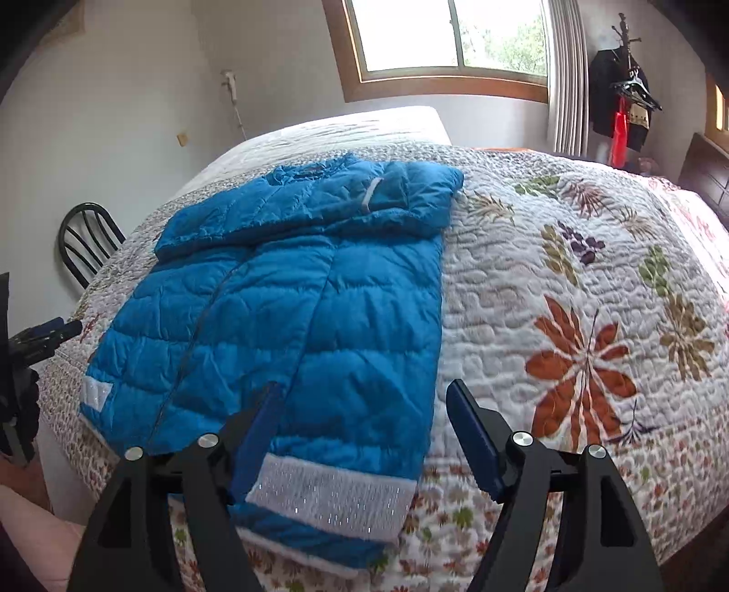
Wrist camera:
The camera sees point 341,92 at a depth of 141.9 cm.
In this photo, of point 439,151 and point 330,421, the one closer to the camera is point 330,421.
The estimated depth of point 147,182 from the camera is 108.8 cm.
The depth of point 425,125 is 69.5 cm.
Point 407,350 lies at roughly 18.9 cm from the camera.
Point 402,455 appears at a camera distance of 14.4 cm.
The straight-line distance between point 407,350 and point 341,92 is 190.3 cm.
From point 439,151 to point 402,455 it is 55.8 cm.
